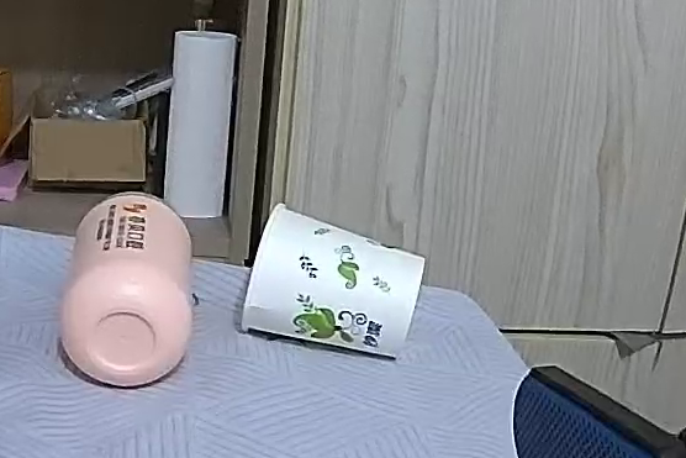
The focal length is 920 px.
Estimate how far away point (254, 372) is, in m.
0.428
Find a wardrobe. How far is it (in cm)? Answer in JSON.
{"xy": [550, 43], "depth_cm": 73.5}
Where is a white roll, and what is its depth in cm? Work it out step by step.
Pixel: (201, 54)
Edges: (191, 218), (207, 31)
Apparent size = sqrt((207 - 191)^2 + (218 - 31)^2) = 188 px
True size ≈ 18.3 cm
Distance = focal length * true size / apparent size = 920 * 18.3 / 188 = 89.6 cm
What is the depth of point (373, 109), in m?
0.748
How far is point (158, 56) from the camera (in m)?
1.073
